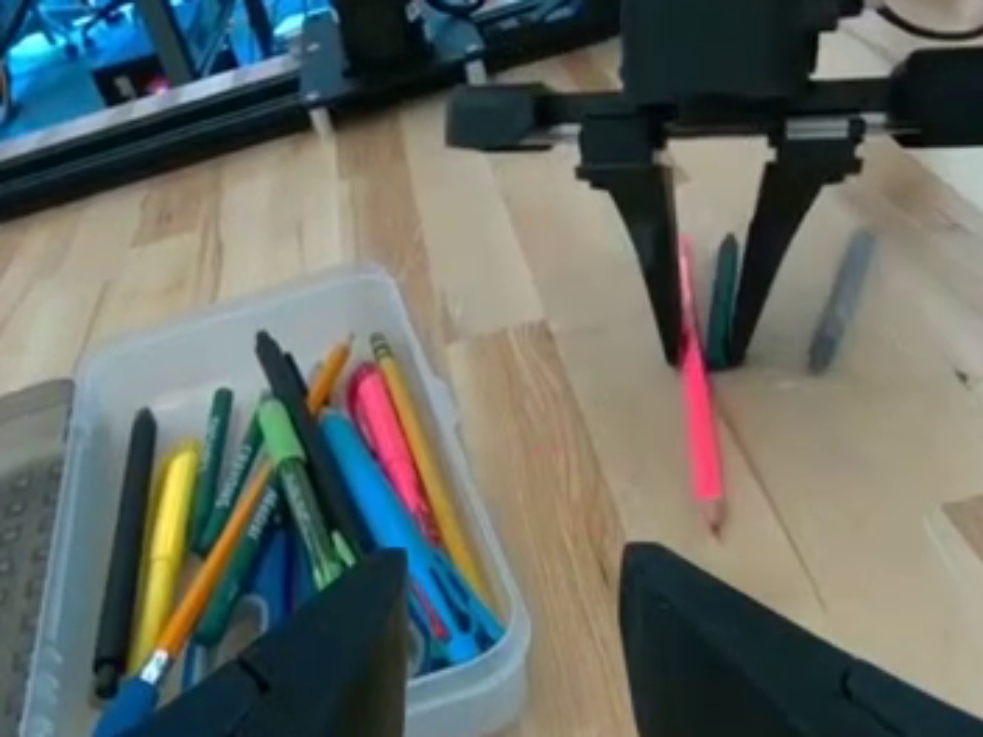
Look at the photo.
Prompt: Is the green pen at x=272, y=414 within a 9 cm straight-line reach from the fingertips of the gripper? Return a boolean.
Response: false

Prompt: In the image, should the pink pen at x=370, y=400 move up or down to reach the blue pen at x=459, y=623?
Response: down

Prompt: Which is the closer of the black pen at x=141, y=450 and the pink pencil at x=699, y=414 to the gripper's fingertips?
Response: pink pencil

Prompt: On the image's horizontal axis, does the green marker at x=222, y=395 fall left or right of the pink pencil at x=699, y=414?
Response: left

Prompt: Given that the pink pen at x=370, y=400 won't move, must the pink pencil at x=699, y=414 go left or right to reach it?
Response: left

